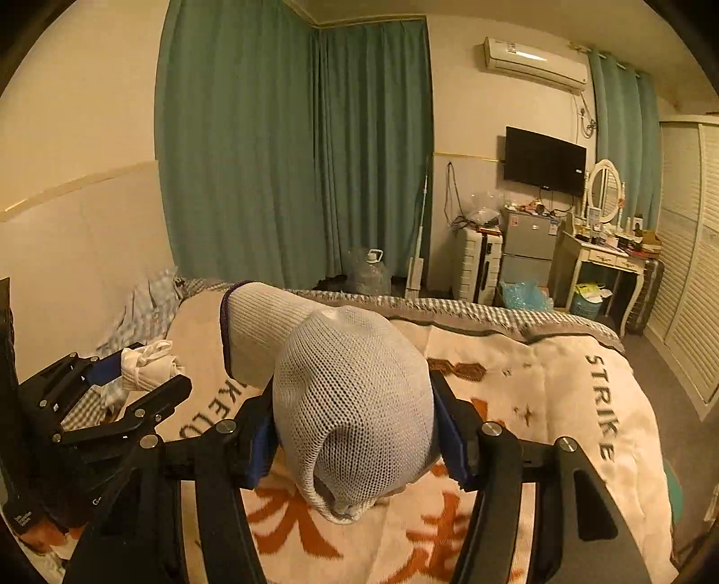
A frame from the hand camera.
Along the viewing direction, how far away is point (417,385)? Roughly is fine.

approximately 89 millimetres

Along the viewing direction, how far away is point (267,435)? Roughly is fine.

approximately 79 millimetres

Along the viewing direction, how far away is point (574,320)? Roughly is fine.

approximately 588 millimetres

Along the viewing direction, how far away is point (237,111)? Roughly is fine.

approximately 1069 millimetres

